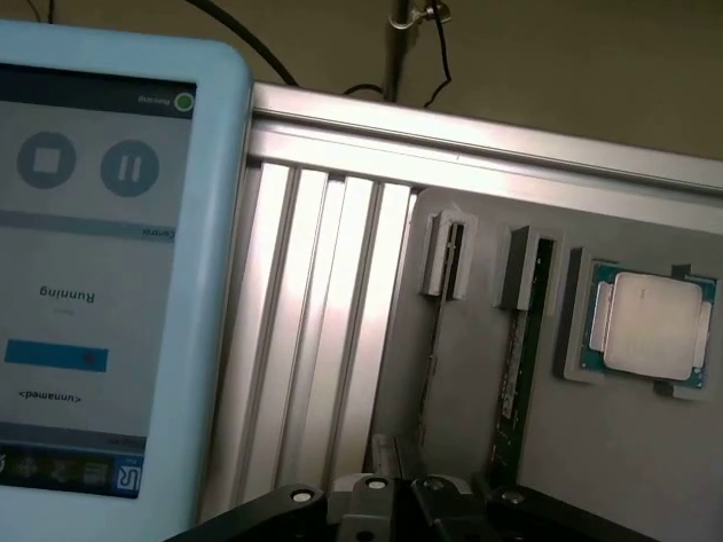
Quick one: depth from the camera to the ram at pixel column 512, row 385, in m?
About 0.193 m from the camera.
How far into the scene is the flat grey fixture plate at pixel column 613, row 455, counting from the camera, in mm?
Around 200 mm.
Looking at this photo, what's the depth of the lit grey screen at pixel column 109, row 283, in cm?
Around 17.7 cm.
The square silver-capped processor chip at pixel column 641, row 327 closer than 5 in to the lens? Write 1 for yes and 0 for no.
0
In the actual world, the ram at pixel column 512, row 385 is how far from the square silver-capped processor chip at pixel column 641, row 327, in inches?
Just about 2.3 in.
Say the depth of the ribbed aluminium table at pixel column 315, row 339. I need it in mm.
Somewhere near 209 mm.
